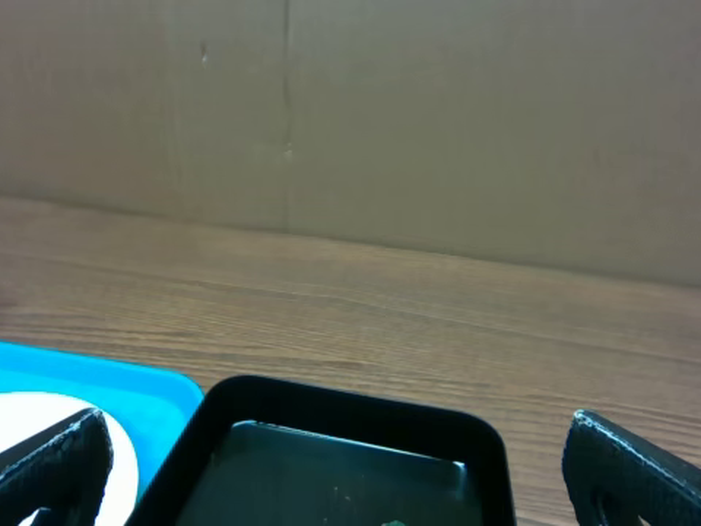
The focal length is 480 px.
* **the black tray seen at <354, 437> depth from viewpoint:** 0.322 m.
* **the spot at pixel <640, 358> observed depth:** 0.443 m.
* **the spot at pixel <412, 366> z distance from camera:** 0.410 m.
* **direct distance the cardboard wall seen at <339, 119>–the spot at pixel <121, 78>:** 0.283 m.
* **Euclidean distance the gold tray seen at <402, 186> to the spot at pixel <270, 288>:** Not in view.
